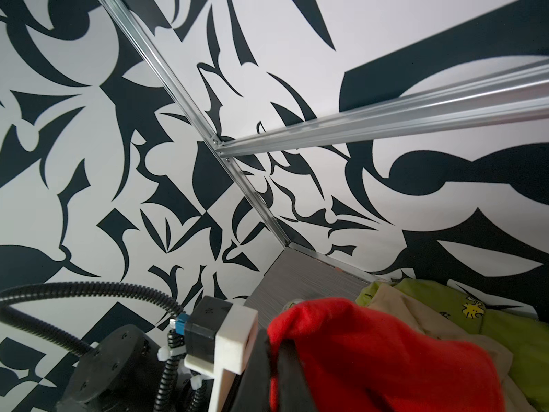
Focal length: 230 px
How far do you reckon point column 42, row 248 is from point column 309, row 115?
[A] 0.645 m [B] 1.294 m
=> A
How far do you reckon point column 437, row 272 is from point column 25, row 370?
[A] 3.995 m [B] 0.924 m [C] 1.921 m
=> B
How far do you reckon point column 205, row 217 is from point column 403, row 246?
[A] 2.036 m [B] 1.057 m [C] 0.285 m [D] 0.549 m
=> D
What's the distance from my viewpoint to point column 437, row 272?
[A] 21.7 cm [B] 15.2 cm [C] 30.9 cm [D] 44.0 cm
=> D
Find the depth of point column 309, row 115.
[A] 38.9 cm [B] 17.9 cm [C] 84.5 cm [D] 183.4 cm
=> A
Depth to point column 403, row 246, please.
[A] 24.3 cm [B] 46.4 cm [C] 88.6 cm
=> B
